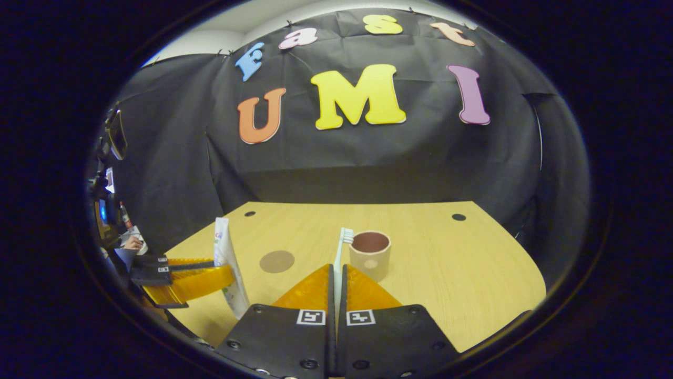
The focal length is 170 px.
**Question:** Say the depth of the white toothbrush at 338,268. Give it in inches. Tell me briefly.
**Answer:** The white toothbrush at 338,268 appears at a camera distance of 5.3 in.

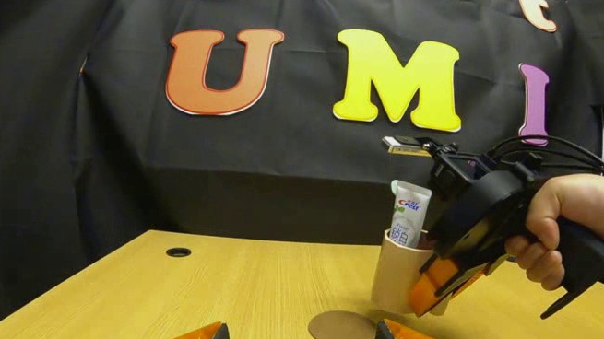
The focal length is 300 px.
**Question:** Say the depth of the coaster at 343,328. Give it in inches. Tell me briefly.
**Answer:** The coaster at 343,328 appears at a camera distance of 12.3 in.

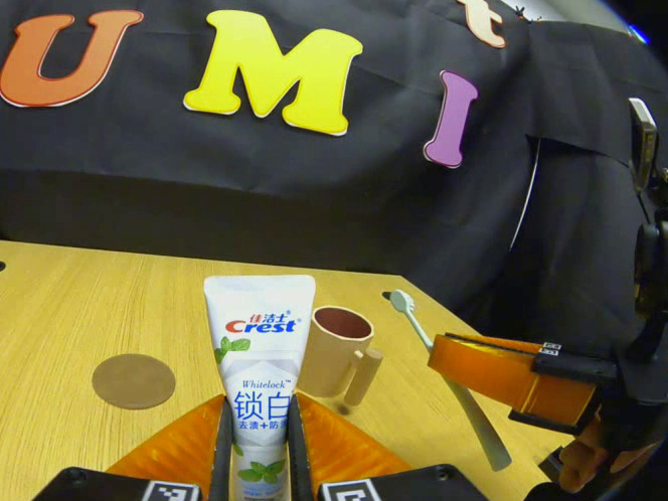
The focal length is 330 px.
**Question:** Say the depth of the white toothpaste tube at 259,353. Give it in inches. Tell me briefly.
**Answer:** The white toothpaste tube at 259,353 appears at a camera distance of 4.6 in.

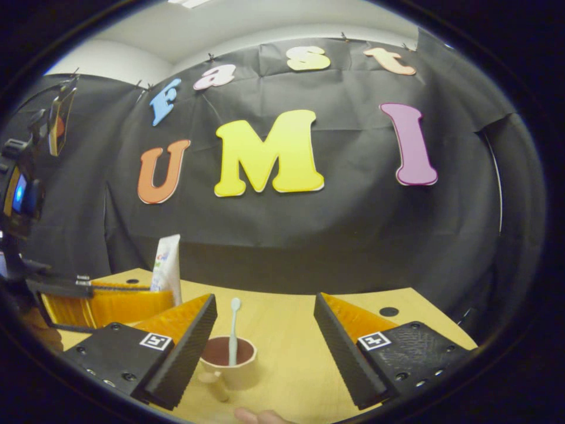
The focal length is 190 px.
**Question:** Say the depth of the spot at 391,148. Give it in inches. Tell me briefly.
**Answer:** The spot at 391,148 appears at a camera distance of 17.4 in.

